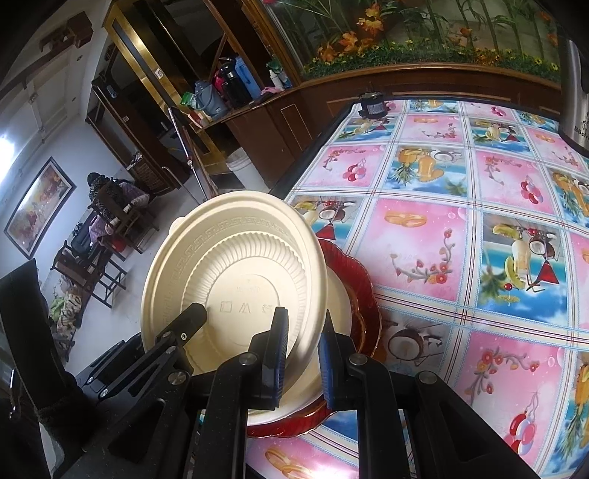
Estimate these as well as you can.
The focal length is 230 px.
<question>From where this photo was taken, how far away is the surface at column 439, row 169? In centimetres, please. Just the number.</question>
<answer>28.8</answer>
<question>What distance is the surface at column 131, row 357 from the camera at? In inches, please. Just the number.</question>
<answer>5.2</answer>
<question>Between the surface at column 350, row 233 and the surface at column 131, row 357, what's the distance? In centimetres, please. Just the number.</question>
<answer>27.2</answer>
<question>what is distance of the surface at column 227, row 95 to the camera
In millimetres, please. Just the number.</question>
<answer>1379</answer>
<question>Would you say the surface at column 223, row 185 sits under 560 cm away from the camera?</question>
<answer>Yes.</answer>
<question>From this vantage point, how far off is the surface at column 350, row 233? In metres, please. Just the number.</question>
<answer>0.286</answer>
